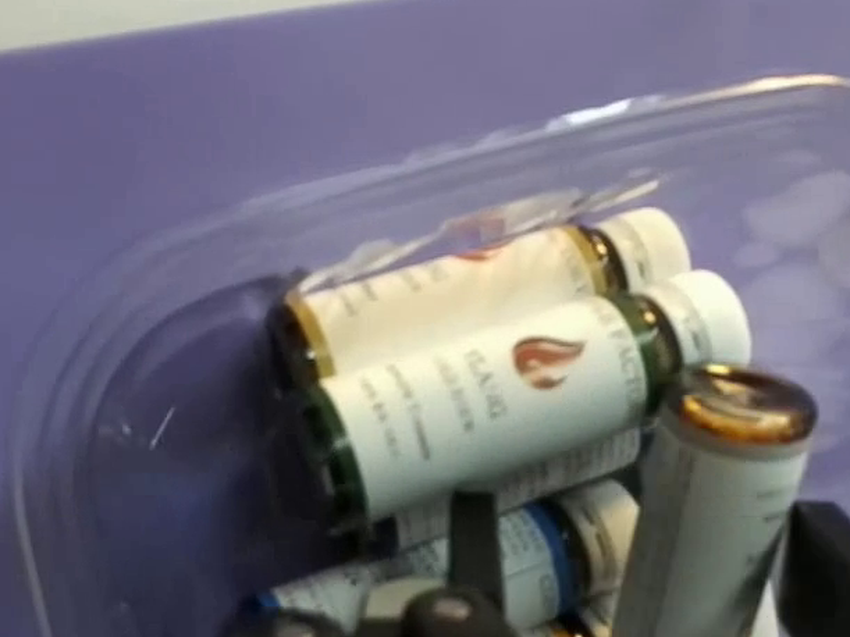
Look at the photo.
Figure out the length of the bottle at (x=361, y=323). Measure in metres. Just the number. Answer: 0.078
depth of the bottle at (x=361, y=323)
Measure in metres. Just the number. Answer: 0.171
